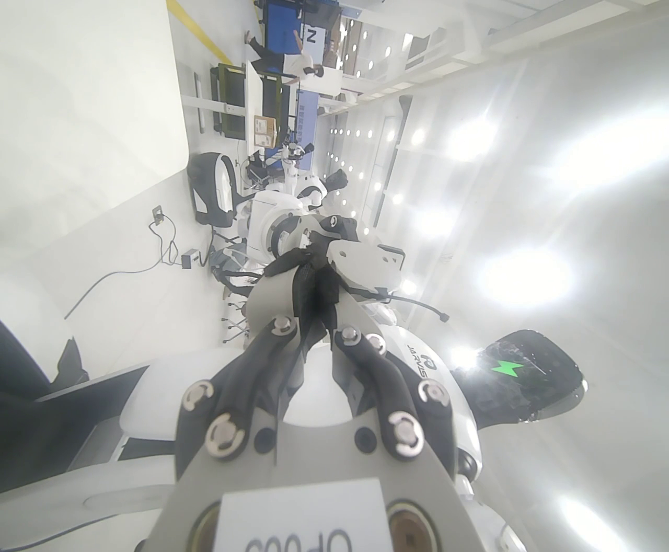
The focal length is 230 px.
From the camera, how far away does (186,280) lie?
7.266 ft

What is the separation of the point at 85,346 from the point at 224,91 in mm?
2678

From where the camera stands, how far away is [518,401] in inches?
18.83

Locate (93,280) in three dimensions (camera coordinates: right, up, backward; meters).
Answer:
(-1.131, -0.034, -1.156)

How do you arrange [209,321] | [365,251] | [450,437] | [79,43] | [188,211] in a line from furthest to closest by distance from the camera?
1. [209,321]
2. [188,211]
3. [79,43]
4. [365,251]
5. [450,437]

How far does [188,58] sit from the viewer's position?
194.3cm

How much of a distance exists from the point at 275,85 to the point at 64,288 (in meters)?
2.697

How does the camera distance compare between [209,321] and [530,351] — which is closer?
[530,351]

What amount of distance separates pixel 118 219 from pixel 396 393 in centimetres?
172.4

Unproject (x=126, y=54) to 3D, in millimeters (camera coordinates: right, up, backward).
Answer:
(-305, 343, -364)

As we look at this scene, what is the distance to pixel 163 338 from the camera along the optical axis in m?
1.865

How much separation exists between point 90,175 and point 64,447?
604 mm

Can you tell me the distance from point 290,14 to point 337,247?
6332mm

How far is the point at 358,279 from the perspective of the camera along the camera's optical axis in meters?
0.150

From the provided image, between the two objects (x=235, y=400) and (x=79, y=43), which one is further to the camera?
(x=79, y=43)

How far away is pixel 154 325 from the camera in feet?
5.657

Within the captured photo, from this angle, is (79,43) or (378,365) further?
(79,43)

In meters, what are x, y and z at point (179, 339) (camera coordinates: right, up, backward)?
(-1.313, -0.603, -2.150)

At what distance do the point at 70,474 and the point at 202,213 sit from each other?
7.552 feet

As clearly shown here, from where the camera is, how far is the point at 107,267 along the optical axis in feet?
4.074

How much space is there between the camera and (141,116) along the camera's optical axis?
411 mm

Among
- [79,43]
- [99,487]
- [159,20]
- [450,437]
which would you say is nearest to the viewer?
[450,437]

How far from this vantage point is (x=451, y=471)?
62mm
